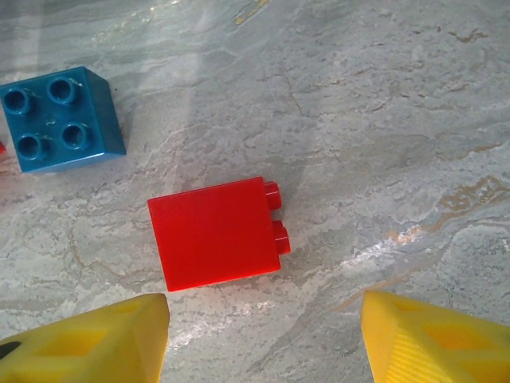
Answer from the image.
Say whether the arm needs to shift left or right to align with the red lego near column 213, row 233.
left
Say whether the arm needs to shift left or right to align with the blue lego near column 60, row 120.
left
The blue lego near column 60, row 120 - up or down from the gripper's centerline in the wrist image?
up
How far ahead along the tool axis is the blue lego near column 60, row 120 from the TCP in centimeters?
4.1 centimetres
How far in the gripper's pointing direction does the red lego near column 213, row 233 lie beyond the fingertips in centimeters?
1.9 centimetres
In the camera on the hand, the red lego near column 213, row 233 is how much up or down from the gripper center line in centimeters?
1.4 centimetres up
